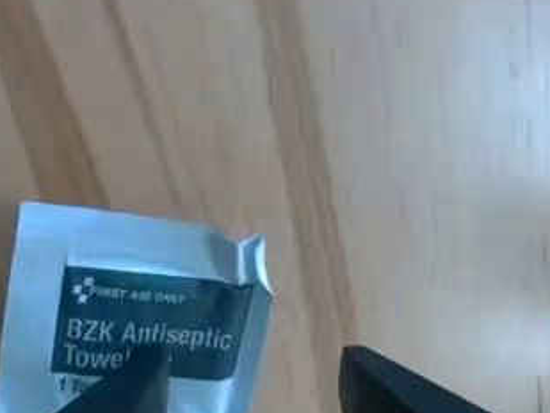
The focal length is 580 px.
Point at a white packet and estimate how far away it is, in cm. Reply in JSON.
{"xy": [127, 280], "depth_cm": 8.9}
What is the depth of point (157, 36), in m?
0.085
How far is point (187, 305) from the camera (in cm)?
9.3
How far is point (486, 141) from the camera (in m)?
0.111
